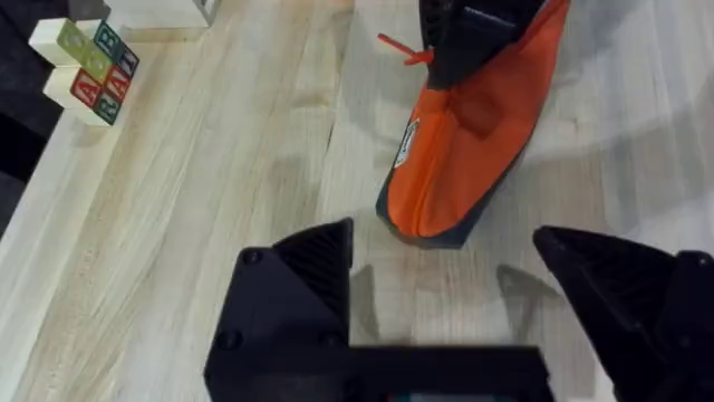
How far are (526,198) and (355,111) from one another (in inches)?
6.71

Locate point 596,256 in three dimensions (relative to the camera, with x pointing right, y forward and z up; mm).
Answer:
(107, 179, -22)

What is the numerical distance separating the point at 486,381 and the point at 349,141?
29.4 centimetres

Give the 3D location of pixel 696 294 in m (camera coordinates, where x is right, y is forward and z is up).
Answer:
(0.125, 0.148, -0.032)

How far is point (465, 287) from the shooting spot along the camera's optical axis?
0.995ft

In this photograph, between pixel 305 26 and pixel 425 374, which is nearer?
pixel 425 374

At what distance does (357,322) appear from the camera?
1.008 ft

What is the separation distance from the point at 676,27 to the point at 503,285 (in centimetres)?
28.6

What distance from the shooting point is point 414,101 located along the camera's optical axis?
0.38m

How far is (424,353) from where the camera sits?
107mm

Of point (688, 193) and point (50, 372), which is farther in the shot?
point (50, 372)

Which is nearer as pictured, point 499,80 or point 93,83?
point 499,80

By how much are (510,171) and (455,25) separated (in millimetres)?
187

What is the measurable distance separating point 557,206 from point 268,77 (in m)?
0.30

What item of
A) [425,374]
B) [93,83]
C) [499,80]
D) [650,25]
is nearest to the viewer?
[425,374]

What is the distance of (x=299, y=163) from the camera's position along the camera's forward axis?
14.63 inches

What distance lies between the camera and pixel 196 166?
0.39m

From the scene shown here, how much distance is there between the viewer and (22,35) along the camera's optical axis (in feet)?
6.00

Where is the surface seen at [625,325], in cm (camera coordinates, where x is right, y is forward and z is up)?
(10.3, 15.4, -4.5)

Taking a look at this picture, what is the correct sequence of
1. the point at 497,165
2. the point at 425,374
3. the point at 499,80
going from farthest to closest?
the point at 497,165 > the point at 499,80 > the point at 425,374

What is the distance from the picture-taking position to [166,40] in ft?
1.54

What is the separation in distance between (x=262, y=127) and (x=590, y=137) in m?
0.29

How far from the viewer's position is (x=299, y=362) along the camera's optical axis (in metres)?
0.11
